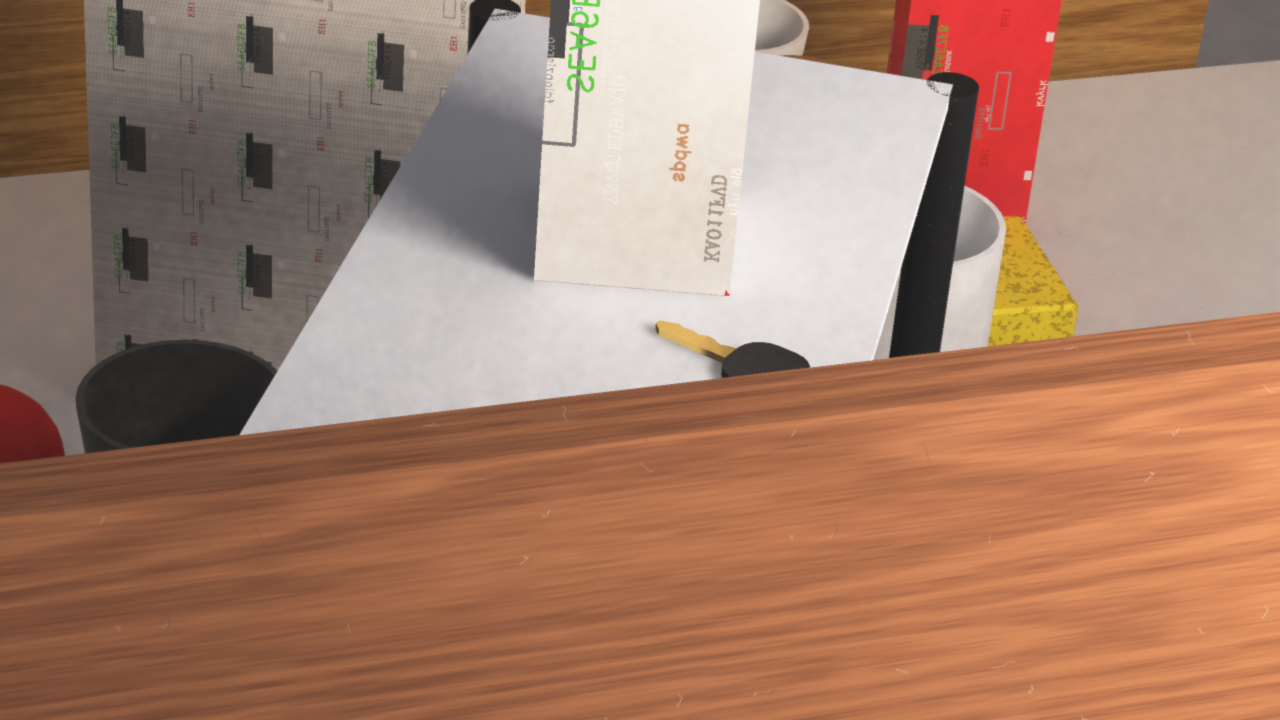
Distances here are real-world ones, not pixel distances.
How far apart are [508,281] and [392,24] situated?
13.88 inches

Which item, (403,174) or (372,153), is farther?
(372,153)

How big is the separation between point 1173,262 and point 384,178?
1.618ft

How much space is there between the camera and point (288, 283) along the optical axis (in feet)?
4.660

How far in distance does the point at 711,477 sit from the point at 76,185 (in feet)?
3.283

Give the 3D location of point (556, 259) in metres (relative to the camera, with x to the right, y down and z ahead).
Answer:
(-0.027, -0.033, 1.011)

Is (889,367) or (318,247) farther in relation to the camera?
(318,247)

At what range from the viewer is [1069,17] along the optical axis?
196.4 centimetres

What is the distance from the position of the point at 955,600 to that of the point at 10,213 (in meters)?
0.968

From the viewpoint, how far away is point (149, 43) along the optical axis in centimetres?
136.2

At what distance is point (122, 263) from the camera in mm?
1428

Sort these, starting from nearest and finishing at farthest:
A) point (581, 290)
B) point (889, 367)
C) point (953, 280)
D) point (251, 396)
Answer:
1. point (889, 367)
2. point (581, 290)
3. point (251, 396)
4. point (953, 280)

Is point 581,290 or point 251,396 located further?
point 251,396

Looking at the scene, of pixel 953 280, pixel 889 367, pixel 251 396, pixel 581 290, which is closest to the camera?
pixel 889 367

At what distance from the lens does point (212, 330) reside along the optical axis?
1.441 metres

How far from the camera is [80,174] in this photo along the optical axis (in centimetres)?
166.0

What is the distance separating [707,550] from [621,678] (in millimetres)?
40

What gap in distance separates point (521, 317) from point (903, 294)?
0.808 feet

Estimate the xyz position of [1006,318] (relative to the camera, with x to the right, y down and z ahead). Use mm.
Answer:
(184, -21, 1546)

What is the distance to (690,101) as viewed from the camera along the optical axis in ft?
3.204

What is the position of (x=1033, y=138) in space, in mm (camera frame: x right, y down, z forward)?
(209, -118, 1630)

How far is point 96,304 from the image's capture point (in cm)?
144.2

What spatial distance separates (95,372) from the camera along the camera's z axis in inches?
51.62
